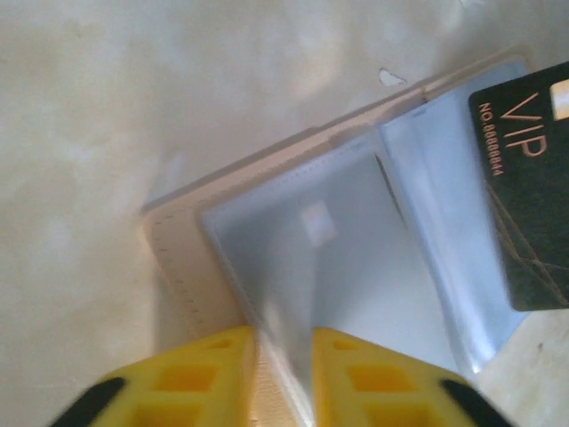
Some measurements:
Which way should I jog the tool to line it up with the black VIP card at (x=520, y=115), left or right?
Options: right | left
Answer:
right
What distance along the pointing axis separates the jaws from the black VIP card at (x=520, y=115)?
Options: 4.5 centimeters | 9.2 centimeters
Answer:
4.5 centimeters
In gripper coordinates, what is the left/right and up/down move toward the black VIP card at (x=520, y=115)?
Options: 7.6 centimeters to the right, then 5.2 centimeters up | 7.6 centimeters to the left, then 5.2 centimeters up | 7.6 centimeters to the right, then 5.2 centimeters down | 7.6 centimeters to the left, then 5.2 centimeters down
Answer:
7.6 centimeters to the right, then 5.2 centimeters up
